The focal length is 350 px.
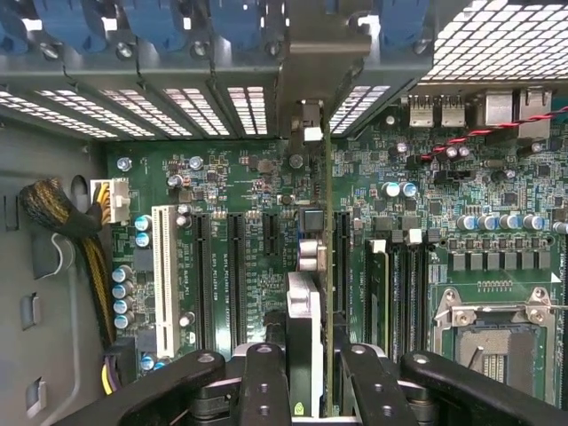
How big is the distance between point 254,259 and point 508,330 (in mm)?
160

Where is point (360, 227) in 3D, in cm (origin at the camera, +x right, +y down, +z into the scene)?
(4.6, 0.6, 20.6)

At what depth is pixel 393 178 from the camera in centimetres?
20.6

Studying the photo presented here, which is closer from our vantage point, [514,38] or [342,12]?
[342,12]

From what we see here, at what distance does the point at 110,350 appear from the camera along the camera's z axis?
0.624 ft

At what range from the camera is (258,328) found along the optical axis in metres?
0.208

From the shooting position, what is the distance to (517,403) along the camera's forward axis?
3.11 inches

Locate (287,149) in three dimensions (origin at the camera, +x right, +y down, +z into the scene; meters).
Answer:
(0.002, -0.040, 0.204)

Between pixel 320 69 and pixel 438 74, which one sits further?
pixel 438 74

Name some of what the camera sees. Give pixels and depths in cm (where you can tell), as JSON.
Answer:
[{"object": "white connector", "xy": [164, 276], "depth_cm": 19.4}, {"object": "gpu", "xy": [327, 221]}]

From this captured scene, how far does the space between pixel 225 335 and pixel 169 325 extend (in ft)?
0.112

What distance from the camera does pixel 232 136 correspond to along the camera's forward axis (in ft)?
0.636

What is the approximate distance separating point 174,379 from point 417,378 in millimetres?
66

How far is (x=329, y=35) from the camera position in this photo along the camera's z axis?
0.090 m

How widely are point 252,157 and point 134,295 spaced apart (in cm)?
10.7

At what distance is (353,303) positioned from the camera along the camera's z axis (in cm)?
20.9

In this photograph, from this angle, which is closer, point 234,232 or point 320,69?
point 320,69

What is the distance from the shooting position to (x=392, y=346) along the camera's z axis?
0.210 meters
